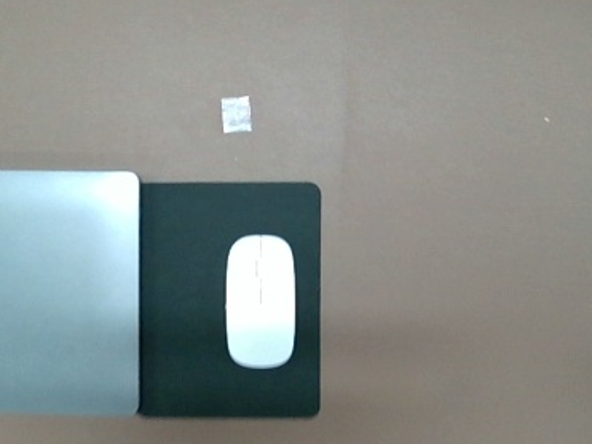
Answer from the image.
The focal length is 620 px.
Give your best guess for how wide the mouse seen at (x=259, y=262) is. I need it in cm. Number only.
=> 5.9
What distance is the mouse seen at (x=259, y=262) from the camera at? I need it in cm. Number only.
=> 53.2
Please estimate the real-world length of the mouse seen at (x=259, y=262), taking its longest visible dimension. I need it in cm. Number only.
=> 11.6
